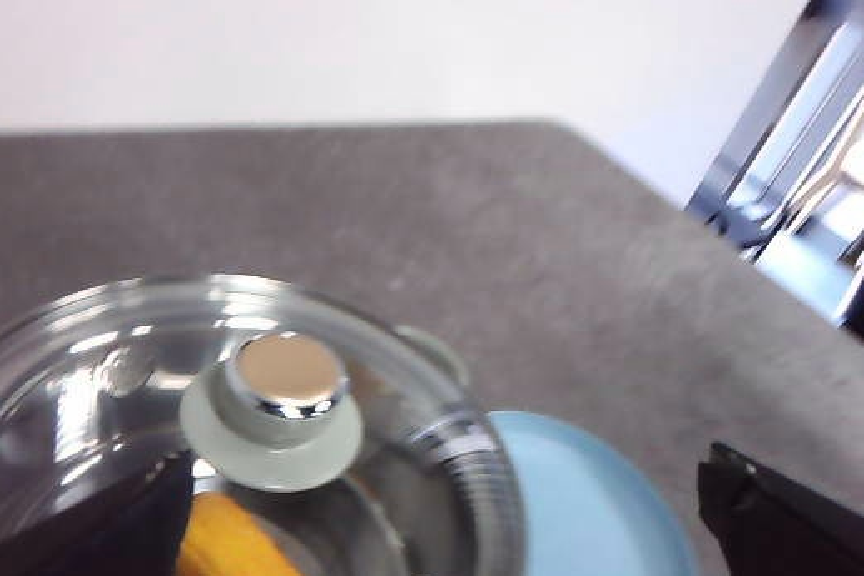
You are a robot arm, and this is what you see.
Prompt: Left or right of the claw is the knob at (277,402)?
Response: left

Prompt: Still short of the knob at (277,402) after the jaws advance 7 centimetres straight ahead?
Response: yes

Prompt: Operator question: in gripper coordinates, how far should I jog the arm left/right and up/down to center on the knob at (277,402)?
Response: left: 6.3 centimetres and down: 5.4 centimetres

